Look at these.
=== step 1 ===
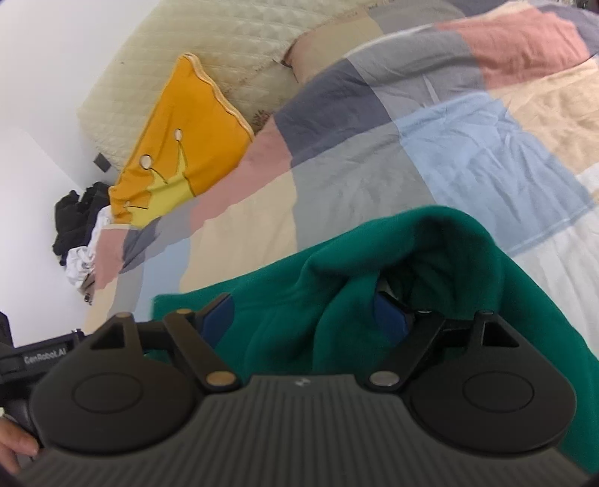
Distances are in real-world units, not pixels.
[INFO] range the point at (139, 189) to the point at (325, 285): 84.3 centimeters.
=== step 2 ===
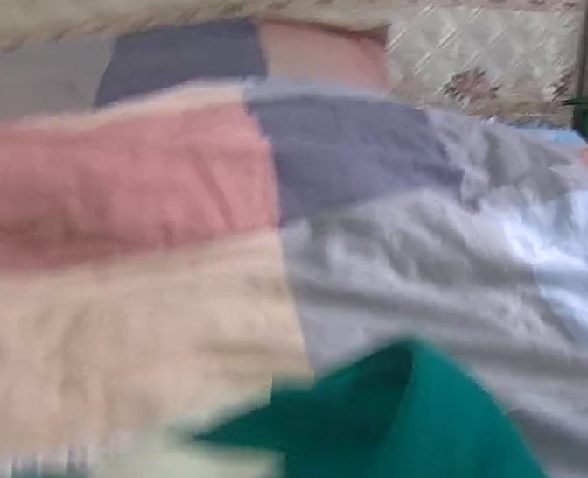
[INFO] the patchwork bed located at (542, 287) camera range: 42.8 centimeters.
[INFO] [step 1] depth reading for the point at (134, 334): 7.2 centimeters.
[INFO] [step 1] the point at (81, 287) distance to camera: 101.5 centimeters.
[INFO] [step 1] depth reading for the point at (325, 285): 17.2 centimeters.
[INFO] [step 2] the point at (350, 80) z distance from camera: 76.1 centimeters.
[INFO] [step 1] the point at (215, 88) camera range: 65.3 centimeters.
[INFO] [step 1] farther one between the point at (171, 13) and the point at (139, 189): The point at (139, 189).
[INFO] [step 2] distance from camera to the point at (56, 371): 41.4 centimeters.
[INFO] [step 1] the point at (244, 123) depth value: 68.1 centimeters.
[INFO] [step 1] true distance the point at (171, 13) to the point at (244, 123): 44.6 centimeters.
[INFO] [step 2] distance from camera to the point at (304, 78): 67.0 centimeters.
